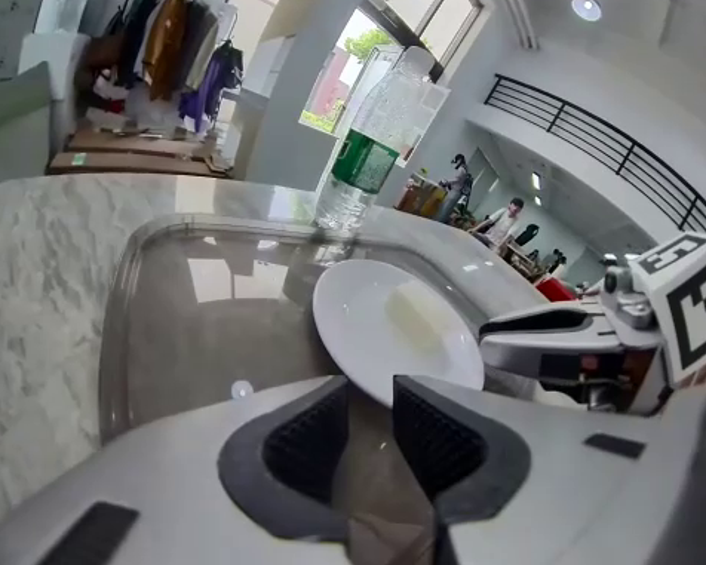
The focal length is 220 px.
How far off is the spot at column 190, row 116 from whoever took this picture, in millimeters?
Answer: 1502 mm.
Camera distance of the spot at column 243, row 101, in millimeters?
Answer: 1372 mm.
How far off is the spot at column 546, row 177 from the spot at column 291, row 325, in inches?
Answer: 236.9 in.
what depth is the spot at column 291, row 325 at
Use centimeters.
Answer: 14.3 cm.
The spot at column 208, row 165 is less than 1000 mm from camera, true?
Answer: No.
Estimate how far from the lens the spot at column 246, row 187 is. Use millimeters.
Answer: 259 mm.
